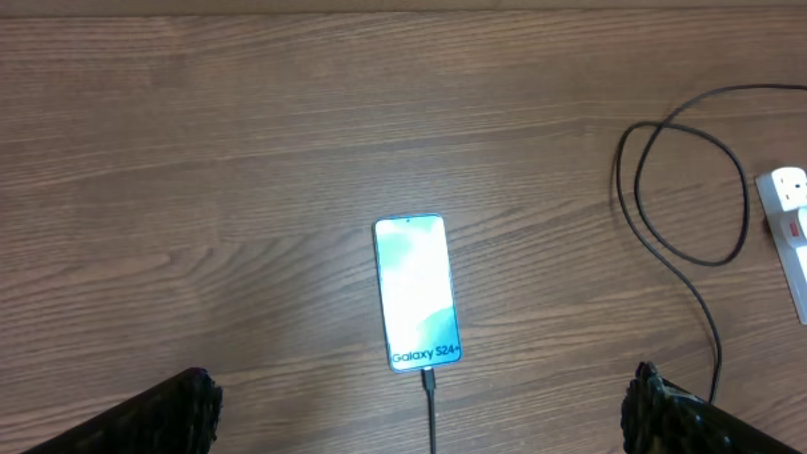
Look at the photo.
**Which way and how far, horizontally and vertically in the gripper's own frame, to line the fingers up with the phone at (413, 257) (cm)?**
left 1.5, down 14.6

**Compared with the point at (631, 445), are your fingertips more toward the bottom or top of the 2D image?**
top

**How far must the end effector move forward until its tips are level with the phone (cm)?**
33.3

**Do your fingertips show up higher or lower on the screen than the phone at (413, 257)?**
lower

